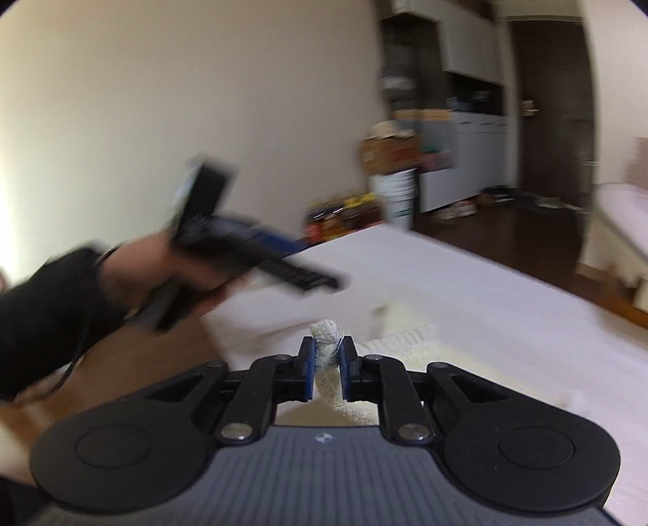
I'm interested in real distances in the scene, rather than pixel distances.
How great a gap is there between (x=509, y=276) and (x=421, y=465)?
0.416 m

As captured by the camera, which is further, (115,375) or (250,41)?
(250,41)

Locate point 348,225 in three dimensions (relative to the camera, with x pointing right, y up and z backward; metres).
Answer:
(0.147, 0.322, -1.938)

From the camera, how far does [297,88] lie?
5.477ft

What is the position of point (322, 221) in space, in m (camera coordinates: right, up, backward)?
(-0.022, 0.342, -1.937)

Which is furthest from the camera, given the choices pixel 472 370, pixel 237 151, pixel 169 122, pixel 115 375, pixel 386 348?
pixel 237 151

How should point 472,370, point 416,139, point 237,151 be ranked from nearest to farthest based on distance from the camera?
point 472,370 → point 237,151 → point 416,139

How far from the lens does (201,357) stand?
3.994 ft

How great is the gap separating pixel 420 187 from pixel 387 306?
1991 mm

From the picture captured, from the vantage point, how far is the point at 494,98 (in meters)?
2.476

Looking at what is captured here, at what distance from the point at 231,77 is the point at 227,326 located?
168.2 centimetres

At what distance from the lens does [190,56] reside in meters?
1.236

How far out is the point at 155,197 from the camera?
1.471 metres

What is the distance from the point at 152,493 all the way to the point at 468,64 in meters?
2.976

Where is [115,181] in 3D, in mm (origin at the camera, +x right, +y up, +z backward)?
(-1166, 515, -1301)

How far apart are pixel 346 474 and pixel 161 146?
178.6 centimetres

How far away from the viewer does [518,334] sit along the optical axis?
276 mm

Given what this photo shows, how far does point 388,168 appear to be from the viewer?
1940mm

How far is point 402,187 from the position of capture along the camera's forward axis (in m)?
2.004

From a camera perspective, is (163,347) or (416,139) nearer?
(163,347)

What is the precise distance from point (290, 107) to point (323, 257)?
161.1 centimetres

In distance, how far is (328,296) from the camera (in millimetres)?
389
